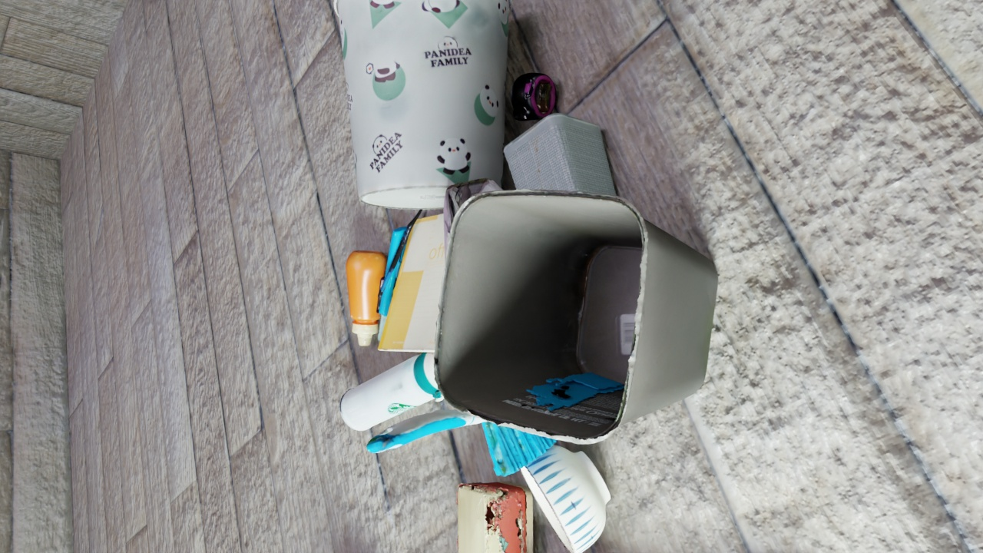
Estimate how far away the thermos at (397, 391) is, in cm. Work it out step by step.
Opposite edges: (340, 414), (435, 375)
True size across the line of sight ~ 14.5 cm
Size in pixels = sqrt((435 - 340)**2 + (414 - 375)**2) = 103 px
Focal length ~ 700 px
Depth = focal length * true size / size in pixels = 700 * 14.5 / 103 = 98.5 cm
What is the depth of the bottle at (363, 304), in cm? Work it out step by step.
Opposite edges: (366, 250), (366, 346)
True size across the line of sight ~ 15.0 cm
Size in pixels = 346 - 250 = 96 px
Depth = focal length * true size / size in pixels = 700 * 15.0 / 96 = 109.4 cm
